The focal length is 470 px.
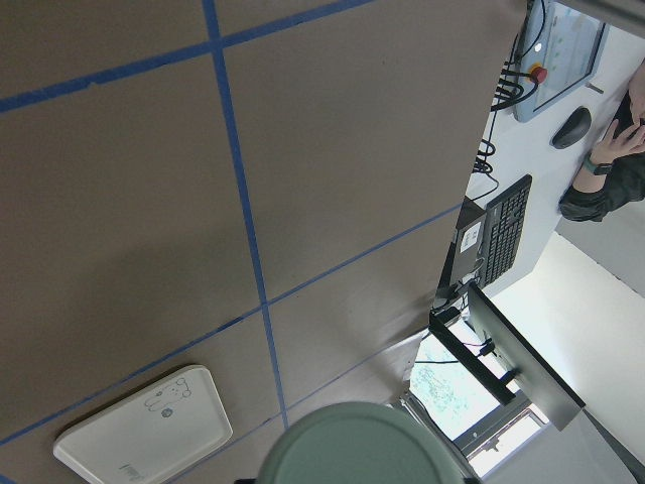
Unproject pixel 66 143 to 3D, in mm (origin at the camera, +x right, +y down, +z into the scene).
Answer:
(-207, -81, 377)

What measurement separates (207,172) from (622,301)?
2.312 meters

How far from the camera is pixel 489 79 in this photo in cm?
64.1

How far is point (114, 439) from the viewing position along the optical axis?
68.8 cm

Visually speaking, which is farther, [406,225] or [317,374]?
[317,374]

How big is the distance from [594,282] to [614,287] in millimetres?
98

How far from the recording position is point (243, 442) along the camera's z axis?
3.204 feet

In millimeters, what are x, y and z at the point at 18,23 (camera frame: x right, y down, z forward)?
(-202, -146, 308)

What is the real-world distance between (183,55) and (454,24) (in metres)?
0.318

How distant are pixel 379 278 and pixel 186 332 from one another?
36.2cm

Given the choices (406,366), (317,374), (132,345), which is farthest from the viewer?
(406,366)

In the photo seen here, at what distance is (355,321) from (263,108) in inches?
21.04

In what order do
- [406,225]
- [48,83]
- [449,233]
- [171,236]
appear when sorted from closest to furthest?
1. [48,83]
2. [171,236]
3. [406,225]
4. [449,233]

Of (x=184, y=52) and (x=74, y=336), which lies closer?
(x=184, y=52)

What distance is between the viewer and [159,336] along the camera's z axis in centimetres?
60.0

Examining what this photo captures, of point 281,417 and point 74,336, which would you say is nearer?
point 74,336

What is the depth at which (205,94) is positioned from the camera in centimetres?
41.8

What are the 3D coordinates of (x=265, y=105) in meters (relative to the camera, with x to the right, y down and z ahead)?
(-0.056, -0.137, 0.462)

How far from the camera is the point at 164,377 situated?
0.664 metres

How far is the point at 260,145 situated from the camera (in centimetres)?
49.1

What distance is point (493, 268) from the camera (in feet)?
4.691

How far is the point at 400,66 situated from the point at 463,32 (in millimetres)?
94

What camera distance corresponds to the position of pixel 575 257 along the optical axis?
7.518ft
